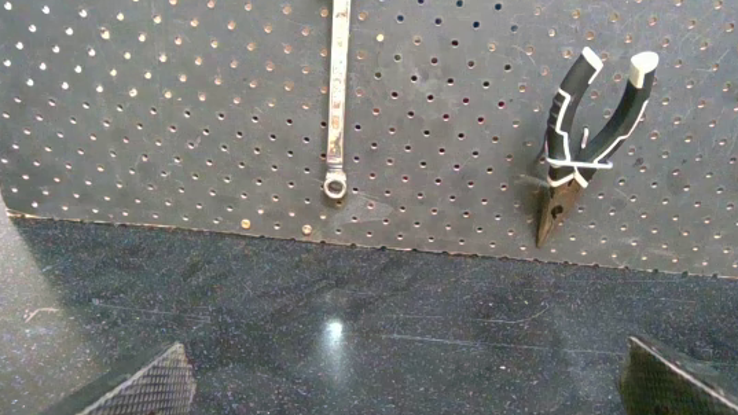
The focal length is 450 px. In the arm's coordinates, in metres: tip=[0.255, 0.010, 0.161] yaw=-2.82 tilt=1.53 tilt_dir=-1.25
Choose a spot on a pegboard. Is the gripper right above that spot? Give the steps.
Pegboard: at (146, 57)
Going straight down, the gripper lands: below the picture
Error right in the picture ≈ -0.200 m
Error up in the picture ≈ 0.253 m
Picture right, in the arm's axes = (cos(yaw), sin(yaw)) = (cos(-2.82), sin(-2.82)) = (-0.949, -0.316)
Picture up, in the arm's axes = (-sin(yaw), cos(yaw)) = (0.316, -0.949)
Move = error right · picture right + error up · picture up = -0.200 · (-0.949, -0.316) + 0.253 · (0.316, -0.949) = (0.270, -0.177) m
New position = tip + move = (0.255, 0.010) + (0.270, -0.177) = (0.525, -0.167) m
Distance to move = √(0.270² + (-0.177)²) = 0.323 m
Lined up (within 0.02 m)? 0.323 ≥ 0.02, so no
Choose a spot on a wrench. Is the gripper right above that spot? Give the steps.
Wrench: at (338, 172)
Going straight down, the gripper lands: below the picture
Error right in the picture ≈ -0.054 m
Error up in the picture ≈ 0.248 m
Picture right, in the arm's axes = (cos(yaw), sin(yaw)) = (cos(-2.82), sin(-2.82)) = (-0.949, -0.316)
Picture up, in the arm's axes = (-sin(yaw), cos(yaw)) = (0.316, -0.949)
Move = error right · picture right + error up · picture up = -0.054 · (-0.949, -0.316) + 0.248 · (0.316, -0.949) = (0.130, -0.218) m
New position = tip + move = (0.255, 0.010) + (0.130, -0.218) = (0.385, -0.208) m
Distance to move = √(0.130² + (-0.218)²) = 0.254 m
Lined up (within 0.02 m)? 0.254 ≥ 0.02, so no
